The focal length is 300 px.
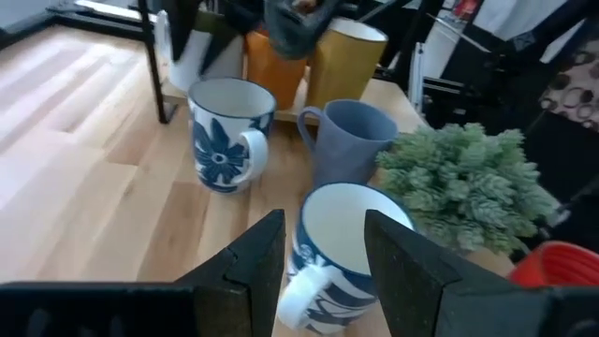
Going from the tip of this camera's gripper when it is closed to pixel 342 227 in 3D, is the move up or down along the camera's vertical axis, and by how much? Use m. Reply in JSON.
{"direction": "down", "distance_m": 0.020}

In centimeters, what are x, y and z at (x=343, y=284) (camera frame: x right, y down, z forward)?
(2.6, 6.9, 18.4)

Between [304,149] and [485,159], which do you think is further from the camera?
[304,149]

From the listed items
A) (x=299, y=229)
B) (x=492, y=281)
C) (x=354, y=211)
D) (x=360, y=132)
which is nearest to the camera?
(x=492, y=281)

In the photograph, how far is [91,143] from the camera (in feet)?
1.186

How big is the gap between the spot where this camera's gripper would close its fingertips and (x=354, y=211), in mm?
123

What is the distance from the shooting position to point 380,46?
37.1cm

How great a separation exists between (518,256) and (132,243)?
1.408 feet

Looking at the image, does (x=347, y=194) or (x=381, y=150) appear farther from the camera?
(x=381, y=150)

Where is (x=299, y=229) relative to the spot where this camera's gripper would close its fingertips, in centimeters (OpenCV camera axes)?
(-1.1, 1.9, 8.9)

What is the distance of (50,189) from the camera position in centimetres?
29.9

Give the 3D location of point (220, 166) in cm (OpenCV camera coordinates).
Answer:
(-8.3, -0.5, 31.0)

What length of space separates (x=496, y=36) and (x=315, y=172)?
2.751 m

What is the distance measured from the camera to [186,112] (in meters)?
0.455

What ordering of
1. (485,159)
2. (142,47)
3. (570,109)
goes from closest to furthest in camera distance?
(485,159), (142,47), (570,109)

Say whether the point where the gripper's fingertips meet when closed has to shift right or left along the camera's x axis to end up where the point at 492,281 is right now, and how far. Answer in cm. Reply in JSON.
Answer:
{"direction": "right", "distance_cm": 2.8}

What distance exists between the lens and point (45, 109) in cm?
39.0

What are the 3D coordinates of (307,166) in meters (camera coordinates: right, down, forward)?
(0.008, -0.007, 0.421)

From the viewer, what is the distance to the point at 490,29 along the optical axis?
2430 millimetres

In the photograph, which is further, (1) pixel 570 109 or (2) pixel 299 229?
(1) pixel 570 109

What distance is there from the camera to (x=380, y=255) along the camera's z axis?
0.090m

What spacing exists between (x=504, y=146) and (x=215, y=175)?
283 mm

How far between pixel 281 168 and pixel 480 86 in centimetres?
62.7

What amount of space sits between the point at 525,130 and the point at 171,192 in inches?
103.39

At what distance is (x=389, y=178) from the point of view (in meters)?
0.300

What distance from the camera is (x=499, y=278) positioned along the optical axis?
0.062m

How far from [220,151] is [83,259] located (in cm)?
14.8
